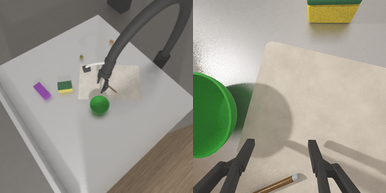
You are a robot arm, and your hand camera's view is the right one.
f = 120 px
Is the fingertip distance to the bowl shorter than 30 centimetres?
Yep.
